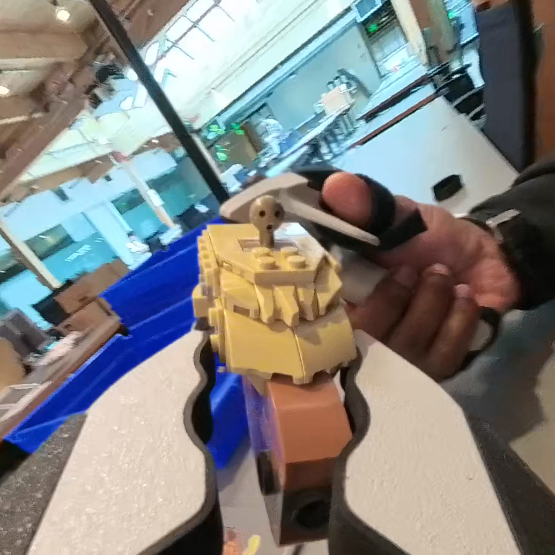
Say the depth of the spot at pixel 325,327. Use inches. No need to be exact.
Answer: 4 inches.
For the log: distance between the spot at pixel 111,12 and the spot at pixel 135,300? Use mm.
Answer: 1099 millimetres.
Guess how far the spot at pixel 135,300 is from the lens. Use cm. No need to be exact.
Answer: 80 centimetres.
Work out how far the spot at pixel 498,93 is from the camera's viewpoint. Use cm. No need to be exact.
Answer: 101 centimetres.
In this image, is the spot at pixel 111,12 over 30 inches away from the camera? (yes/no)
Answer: Yes.
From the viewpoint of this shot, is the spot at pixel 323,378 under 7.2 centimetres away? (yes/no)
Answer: No.
